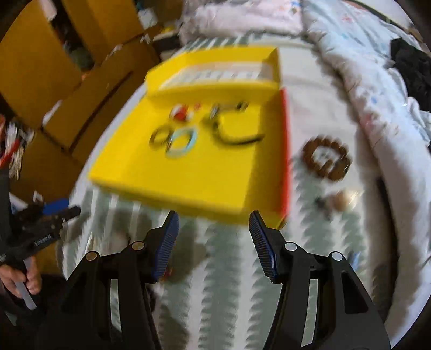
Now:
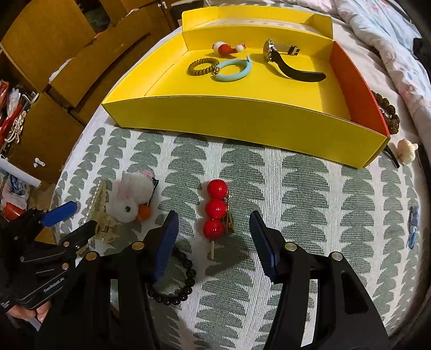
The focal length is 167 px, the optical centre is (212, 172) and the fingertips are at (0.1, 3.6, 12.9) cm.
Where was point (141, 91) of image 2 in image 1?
[116, 162]
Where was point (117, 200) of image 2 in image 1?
[105, 251]
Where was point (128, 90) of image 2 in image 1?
[106, 165]
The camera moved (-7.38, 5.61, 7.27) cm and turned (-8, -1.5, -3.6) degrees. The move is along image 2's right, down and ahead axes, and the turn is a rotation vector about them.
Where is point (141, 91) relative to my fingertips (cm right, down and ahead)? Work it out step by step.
In image 1: (116, 162)
Lens distortion: too large to triangulate
Depth ≈ 24.1 cm
Right of the camera ≈ -12.0 cm
Down from the camera ≈ -13.8 cm
Offset = (right, down, depth) − fingertips = (-12.0, -13.8, 24.1) − (0.1, 3.6, 12.9) = (-12.1, -17.4, 11.2) cm
Is that point where the fingertips would close? no
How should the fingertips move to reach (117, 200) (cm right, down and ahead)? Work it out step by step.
In image 1: (105, 251)
Lens distortion: too large to triangulate
Depth ≈ 13.9 cm
Right of the camera ≈ -9.1 cm
Down from the camera ≈ 2.6 cm
Offset = (right, down, depth) − fingertips = (-9.1, 2.6, 13.9) − (0.1, 3.6, 12.9) = (-9.2, -1.0, 1.0) cm
Is that point where the fingertips would close? no
